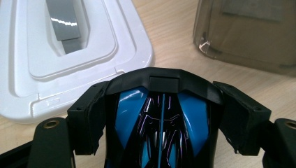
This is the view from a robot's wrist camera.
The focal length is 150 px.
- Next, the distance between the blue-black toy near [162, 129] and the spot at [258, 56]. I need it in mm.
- about 148 mm
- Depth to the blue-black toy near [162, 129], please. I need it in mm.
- about 73 mm
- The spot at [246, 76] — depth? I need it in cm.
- about 15.4 cm
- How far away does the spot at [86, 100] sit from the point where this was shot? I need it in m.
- about 0.070 m
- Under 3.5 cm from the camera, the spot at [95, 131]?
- no
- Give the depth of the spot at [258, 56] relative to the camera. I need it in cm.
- about 15.8 cm
